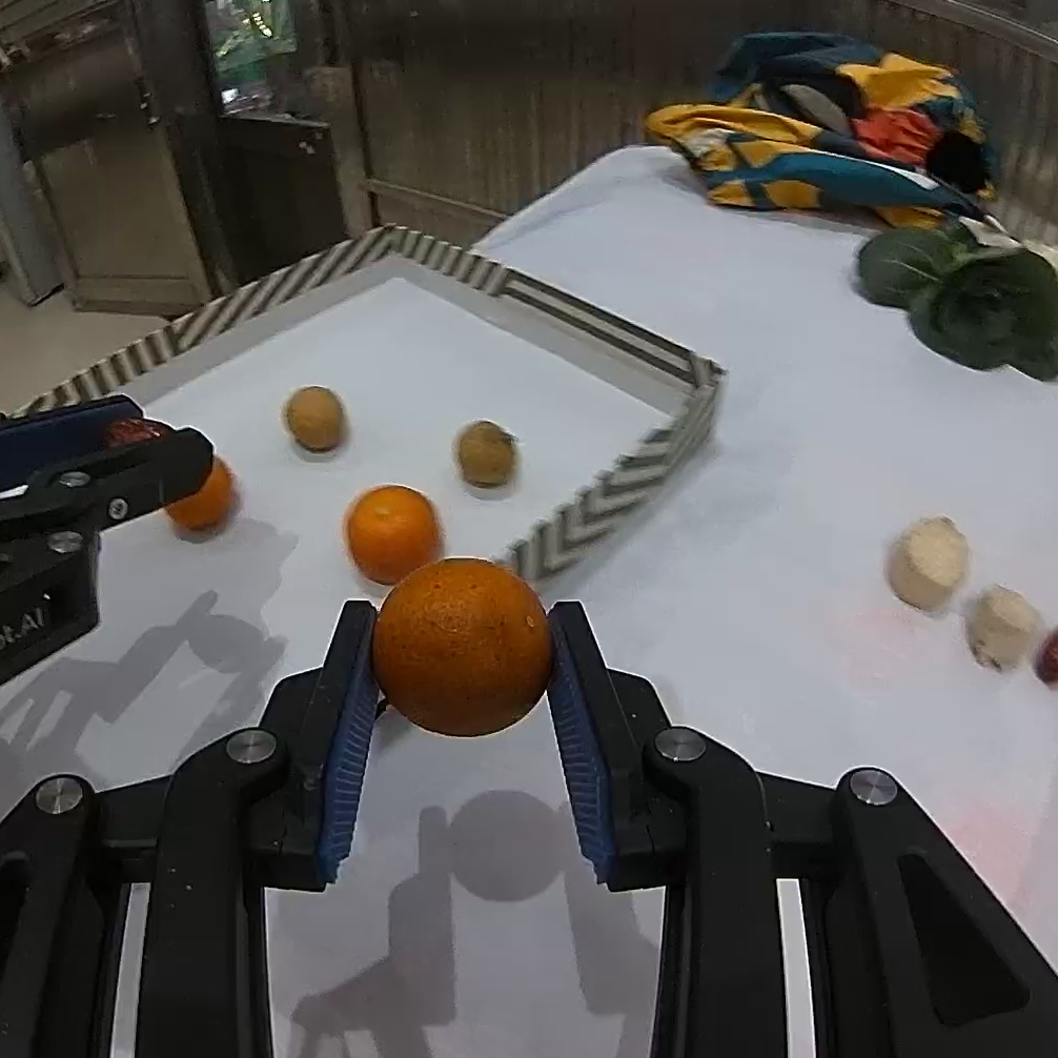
I need to know which of the small brown fruit near (483,445) and the bundled cloth near (839,122) is farther from the camera. Answer in JSON.

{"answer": "bundled cloth"}

Give me the direct distance from the bundled cloth near (839,122) to the small brown fruit near (483,445). In centimetres, please. Answer in JSON.

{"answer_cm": 50.3}

How much jaw opening does the dimpled round orange near (459,630) require, in centimetres? Answer in JSON.

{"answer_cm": 3.0}

camera to the dimpled round orange near (459,630) distance pls
In centimetres, please. Answer in JSON.

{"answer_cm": 10.3}

